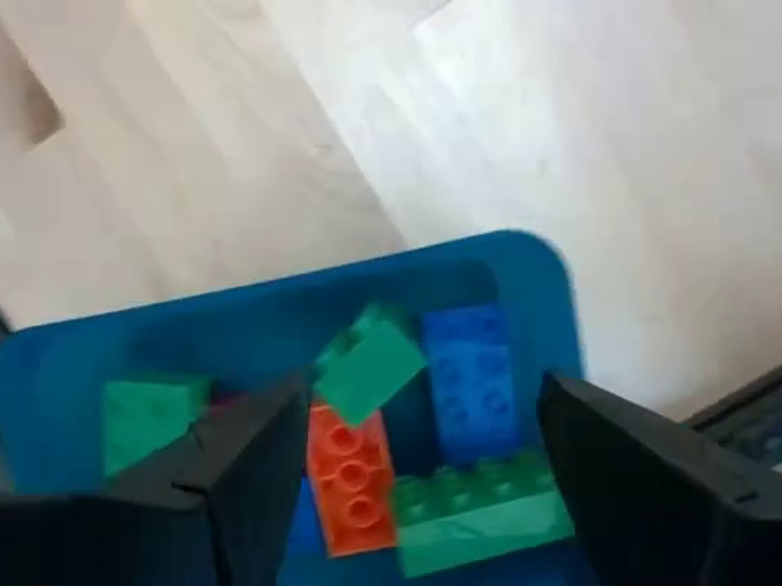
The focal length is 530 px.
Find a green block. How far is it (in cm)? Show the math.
Pixel: (370, 360)
Opposite edges: (326, 402), (406, 327)
Apparent size = √((406 − 326)² + (402 − 327)²) = 110 px
Real size ≈ 3.4 cm
Distance = focal length × real size ÷ apparent size = 530 × 3.4 ÷ 110 = 16.4 cm
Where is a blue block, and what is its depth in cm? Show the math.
Pixel: (465, 332)
Opposite edges: (460, 307), (483, 455)
Apparent size = √((483 − 460)² + (455 − 307)²) = 150 px
Real size ≈ 5.8 cm
Distance = focal length × real size ÷ apparent size = 530 × 5.8 ÷ 150 = 20.5 cm
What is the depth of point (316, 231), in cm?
22.0
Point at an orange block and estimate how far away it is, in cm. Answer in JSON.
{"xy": [349, 454], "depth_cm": 20.7}
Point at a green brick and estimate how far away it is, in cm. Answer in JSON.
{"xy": [153, 406], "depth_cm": 19.3}
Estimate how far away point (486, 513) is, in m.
0.18
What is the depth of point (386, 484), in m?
0.21
